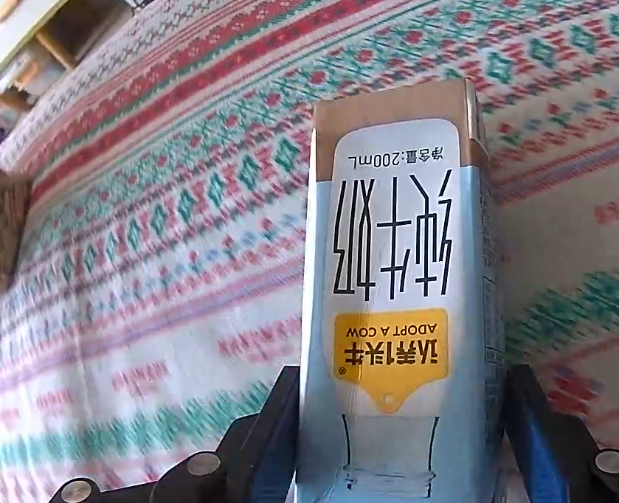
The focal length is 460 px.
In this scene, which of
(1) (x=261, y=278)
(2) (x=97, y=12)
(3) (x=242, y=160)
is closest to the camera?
(1) (x=261, y=278)

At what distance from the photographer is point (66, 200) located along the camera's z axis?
0.809 feet

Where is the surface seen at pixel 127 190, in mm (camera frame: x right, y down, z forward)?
(-97, -31, 224)

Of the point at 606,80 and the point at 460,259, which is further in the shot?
the point at 606,80

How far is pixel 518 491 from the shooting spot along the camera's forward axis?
109 millimetres

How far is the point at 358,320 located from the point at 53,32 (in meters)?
1.24

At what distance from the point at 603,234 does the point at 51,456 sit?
27.6 centimetres

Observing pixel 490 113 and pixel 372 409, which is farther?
pixel 490 113

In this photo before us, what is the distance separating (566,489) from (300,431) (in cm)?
6.1

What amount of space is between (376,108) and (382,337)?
0.198 ft

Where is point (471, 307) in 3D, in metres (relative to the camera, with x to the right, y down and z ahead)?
(0.034, 0.012, 0.092)

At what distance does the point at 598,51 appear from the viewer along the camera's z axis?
0.13m

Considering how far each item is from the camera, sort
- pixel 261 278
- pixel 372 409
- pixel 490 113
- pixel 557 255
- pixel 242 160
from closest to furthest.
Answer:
1. pixel 372 409
2. pixel 557 255
3. pixel 490 113
4. pixel 261 278
5. pixel 242 160

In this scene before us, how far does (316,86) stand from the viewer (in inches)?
7.23

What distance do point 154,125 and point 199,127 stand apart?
36mm

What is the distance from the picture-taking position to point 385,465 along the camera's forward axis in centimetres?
9.0

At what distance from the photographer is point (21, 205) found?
27.3 cm

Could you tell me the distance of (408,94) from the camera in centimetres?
11.4

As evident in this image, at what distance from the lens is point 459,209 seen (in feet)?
0.33

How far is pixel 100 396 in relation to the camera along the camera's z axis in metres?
0.20

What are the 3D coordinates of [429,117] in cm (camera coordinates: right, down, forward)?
(3.0, -3.4, 11.0)

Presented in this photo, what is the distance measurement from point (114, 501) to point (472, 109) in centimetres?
12.1

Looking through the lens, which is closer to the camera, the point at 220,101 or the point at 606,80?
the point at 606,80
